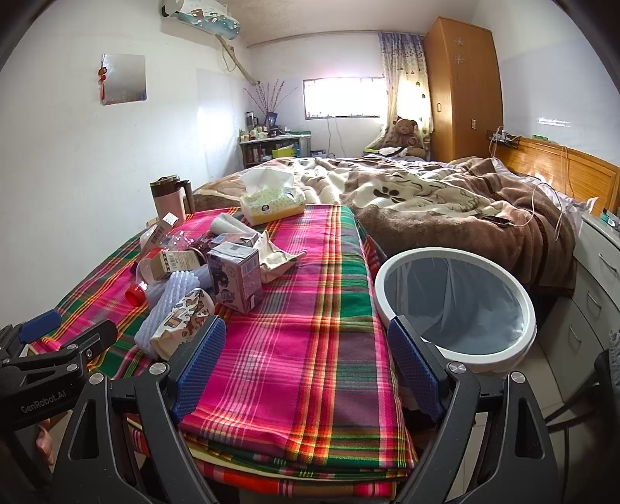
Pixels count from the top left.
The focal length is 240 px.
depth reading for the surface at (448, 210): 0.729 m.
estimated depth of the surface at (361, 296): 0.287 m.
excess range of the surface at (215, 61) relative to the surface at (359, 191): 0.837 m.
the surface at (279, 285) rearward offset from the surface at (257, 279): 0.043 m.
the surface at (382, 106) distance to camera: 2.237 m.
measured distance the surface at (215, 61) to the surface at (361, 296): 2.615 m.
